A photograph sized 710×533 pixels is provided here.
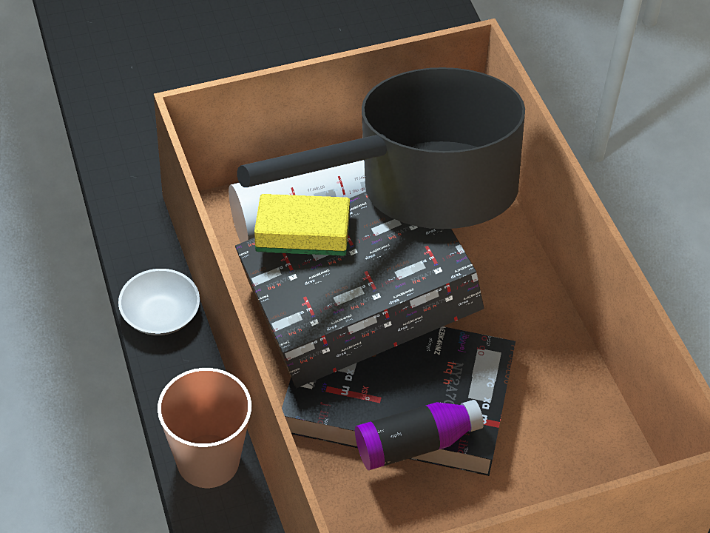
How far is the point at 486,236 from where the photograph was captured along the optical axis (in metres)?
1.814

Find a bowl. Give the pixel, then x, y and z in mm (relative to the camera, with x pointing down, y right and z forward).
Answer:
[159, 301], at (39, -216, 1738)

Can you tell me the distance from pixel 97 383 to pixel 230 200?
2.584 feet

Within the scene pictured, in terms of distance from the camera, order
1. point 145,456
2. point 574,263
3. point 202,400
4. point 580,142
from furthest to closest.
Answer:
point 580,142 > point 145,456 > point 574,263 > point 202,400

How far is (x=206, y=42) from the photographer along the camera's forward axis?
6.547ft

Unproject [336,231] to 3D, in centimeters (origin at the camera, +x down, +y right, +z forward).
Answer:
(-3.6, -1.9, 163.2)

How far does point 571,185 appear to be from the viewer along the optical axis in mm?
1679

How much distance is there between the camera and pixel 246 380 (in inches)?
61.79

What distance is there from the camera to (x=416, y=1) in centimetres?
205.7

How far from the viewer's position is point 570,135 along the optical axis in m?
2.856

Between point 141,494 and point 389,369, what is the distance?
0.830 meters

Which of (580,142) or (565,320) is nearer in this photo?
(565,320)

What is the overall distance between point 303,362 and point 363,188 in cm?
24.8

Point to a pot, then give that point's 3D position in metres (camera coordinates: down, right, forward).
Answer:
[428, 124], at (-0.157, 0.081, 1.743)

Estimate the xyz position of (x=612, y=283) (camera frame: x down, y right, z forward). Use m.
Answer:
(0.018, 0.267, 1.637)

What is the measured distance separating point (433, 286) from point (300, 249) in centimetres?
14.7

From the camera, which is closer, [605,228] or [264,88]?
[605,228]

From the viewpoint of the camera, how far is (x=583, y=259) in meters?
1.698

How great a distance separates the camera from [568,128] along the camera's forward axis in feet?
9.404
